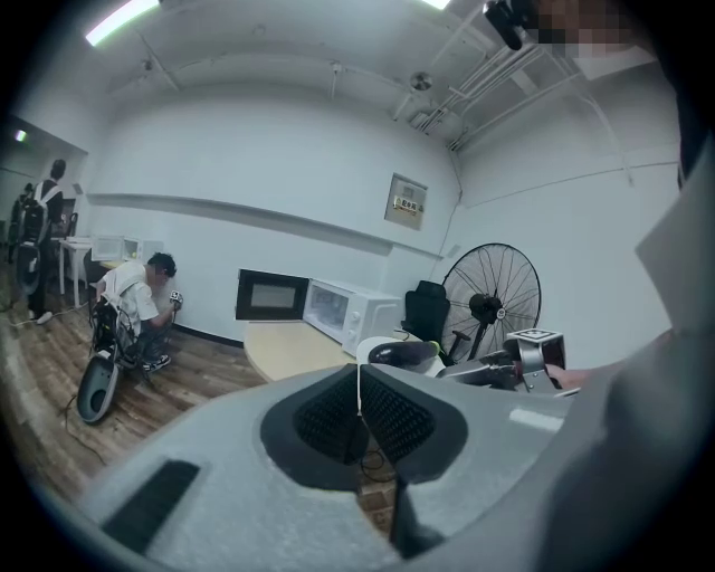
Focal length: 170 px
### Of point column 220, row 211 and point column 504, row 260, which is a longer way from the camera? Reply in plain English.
Seen from the camera, of point column 220, row 211 and point column 504, row 260 the further one is point column 220, row 211.

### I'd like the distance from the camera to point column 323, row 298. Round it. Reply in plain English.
From the lens, point column 323, row 298 is about 1.0 m away.

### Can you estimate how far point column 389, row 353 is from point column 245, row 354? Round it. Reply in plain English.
Measured in 3D, the distance from point column 245, row 354 to point column 389, row 353 is 1.9 m.

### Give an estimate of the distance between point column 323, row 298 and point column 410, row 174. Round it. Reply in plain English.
Going straight from point column 323, row 298 to point column 410, row 174 covers 1.7 m.

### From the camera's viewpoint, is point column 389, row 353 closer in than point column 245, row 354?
Yes

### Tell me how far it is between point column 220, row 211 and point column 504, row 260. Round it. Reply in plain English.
The Euclidean distance from point column 220, row 211 to point column 504, row 260 measures 2.4 m.

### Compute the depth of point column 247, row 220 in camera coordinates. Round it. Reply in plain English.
Point column 247, row 220 sits 1.5 m from the camera.

